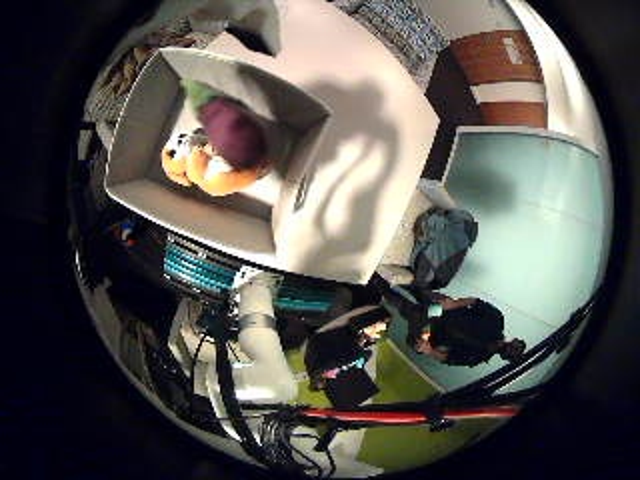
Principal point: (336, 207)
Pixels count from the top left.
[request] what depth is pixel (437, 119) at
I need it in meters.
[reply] It's 0.558 m away.
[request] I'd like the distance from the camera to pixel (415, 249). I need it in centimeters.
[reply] Approximately 118.7 cm.
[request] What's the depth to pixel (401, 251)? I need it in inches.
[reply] 43.8 in, roughly.
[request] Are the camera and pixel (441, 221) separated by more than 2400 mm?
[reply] No
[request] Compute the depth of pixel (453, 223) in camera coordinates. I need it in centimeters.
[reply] Approximately 113.4 cm.
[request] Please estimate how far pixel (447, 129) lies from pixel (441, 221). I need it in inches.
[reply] About 74.8 in, straight-line.
